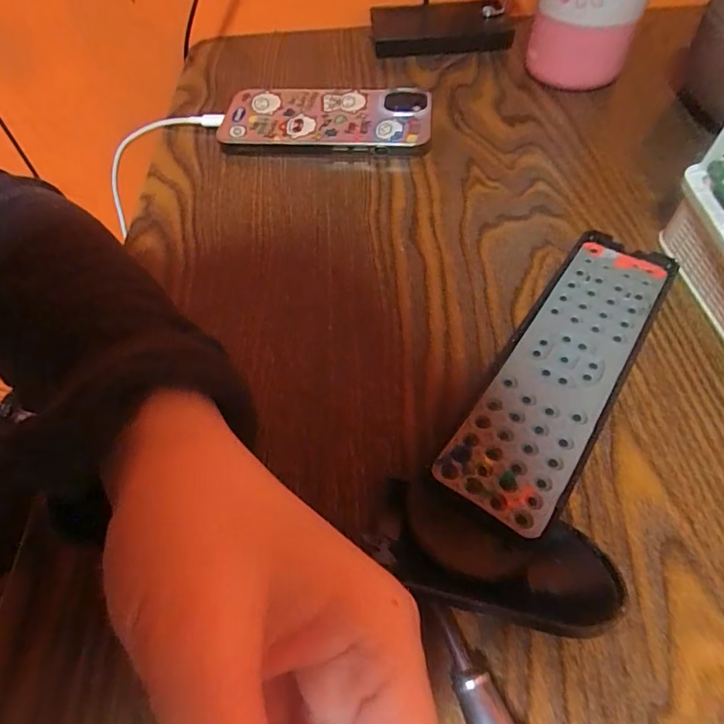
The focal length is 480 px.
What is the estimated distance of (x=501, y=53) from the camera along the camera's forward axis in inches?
14.45

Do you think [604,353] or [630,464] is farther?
[604,353]

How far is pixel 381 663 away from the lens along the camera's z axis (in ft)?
0.325

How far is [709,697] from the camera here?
14.6 centimetres

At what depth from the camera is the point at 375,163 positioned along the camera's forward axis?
305 mm

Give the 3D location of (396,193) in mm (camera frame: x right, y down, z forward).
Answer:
(21, -101, 287)

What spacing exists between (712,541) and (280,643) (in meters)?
0.160

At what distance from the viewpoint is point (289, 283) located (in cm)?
25.9

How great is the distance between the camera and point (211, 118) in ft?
1.068

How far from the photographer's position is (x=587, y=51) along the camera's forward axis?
327 millimetres

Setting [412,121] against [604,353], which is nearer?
[604,353]

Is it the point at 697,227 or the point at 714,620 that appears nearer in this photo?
the point at 714,620

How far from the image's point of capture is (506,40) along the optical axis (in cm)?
37.0

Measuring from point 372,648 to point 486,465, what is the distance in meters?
0.092

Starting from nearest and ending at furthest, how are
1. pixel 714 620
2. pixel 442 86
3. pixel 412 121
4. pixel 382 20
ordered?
pixel 714 620, pixel 412 121, pixel 442 86, pixel 382 20

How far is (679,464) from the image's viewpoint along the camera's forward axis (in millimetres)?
189

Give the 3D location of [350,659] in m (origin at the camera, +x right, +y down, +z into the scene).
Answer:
(-0.003, 0.063, 0.100)

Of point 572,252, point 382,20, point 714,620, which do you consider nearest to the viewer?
point 714,620

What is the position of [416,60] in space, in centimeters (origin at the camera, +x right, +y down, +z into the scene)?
(4.2, -23.5, 37.2)

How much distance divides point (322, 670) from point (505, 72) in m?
0.394

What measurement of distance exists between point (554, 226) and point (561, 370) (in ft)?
0.334

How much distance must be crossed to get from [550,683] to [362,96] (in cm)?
33.8

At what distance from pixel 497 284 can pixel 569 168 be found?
0.110 m
